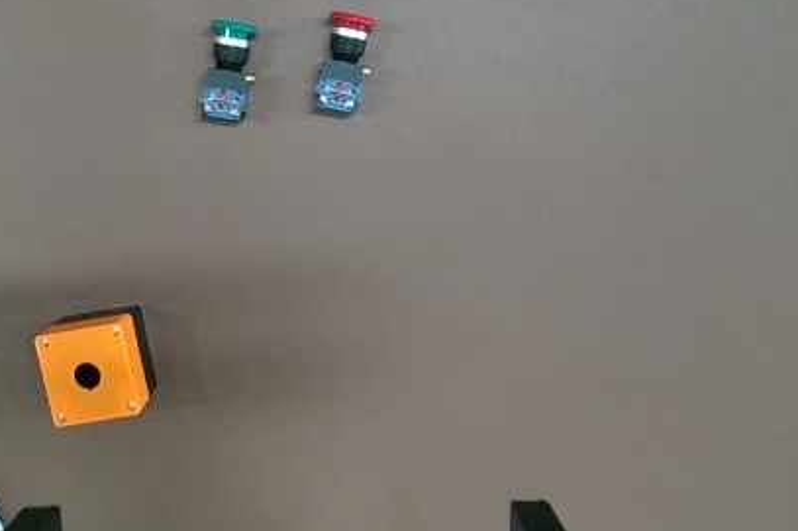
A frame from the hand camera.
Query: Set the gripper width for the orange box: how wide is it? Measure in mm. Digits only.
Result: 84
